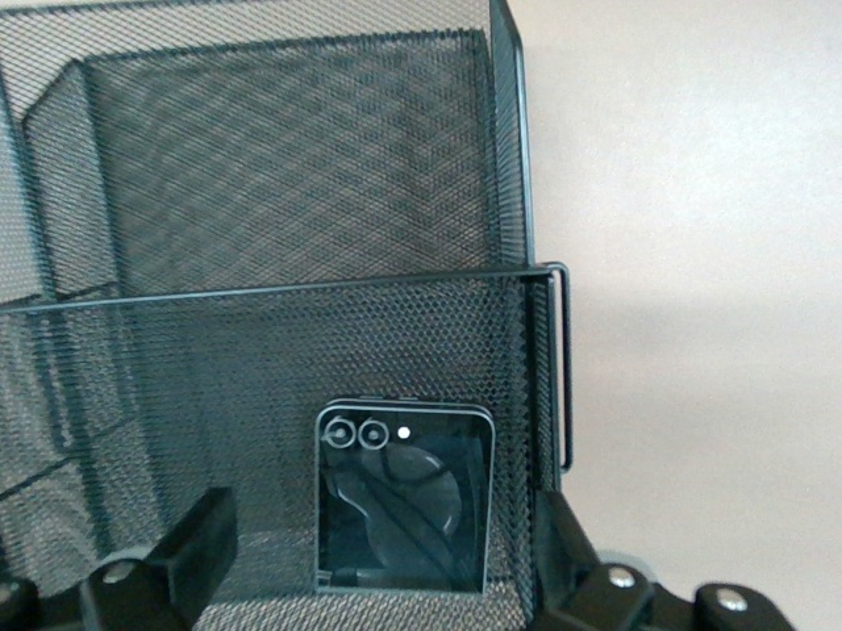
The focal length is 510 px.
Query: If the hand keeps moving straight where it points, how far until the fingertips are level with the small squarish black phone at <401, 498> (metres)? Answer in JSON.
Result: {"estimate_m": 0.041}
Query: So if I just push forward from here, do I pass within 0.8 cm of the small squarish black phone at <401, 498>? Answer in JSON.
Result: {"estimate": false}
